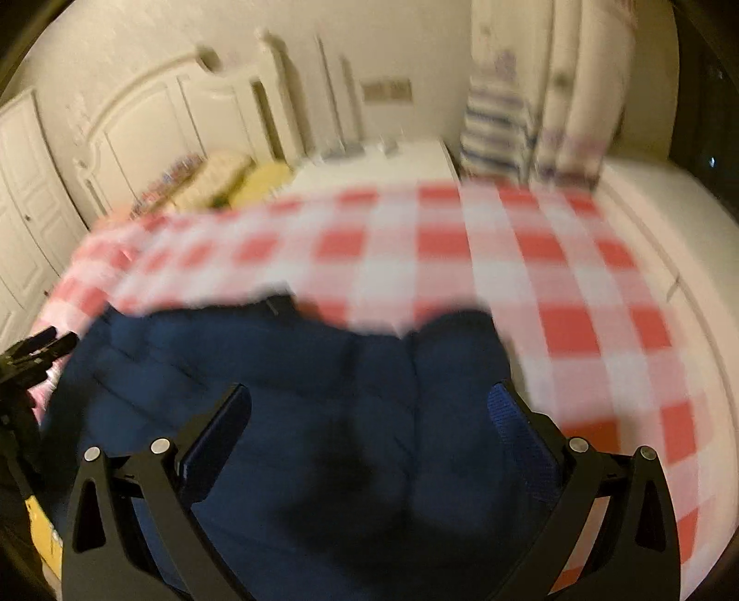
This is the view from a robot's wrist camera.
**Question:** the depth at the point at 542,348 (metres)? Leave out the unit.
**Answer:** 0.201

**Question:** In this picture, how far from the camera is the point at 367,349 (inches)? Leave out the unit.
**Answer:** 6.7

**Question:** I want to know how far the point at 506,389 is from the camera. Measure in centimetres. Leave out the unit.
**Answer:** 9.7

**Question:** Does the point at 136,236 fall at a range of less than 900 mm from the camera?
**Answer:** yes

